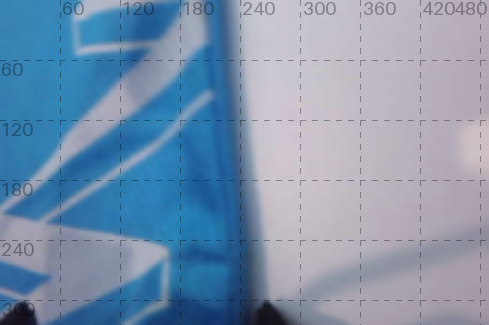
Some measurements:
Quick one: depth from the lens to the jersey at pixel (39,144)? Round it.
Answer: 6 in or so.
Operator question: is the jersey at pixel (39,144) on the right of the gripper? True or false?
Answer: False
